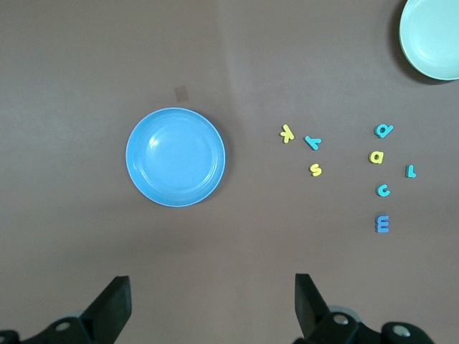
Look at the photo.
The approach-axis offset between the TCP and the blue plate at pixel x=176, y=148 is 41.1 centimetres.
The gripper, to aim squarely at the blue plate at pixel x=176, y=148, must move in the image up.
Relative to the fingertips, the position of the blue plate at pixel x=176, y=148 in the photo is higher.
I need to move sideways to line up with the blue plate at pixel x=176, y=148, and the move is 10.4 centimetres left.
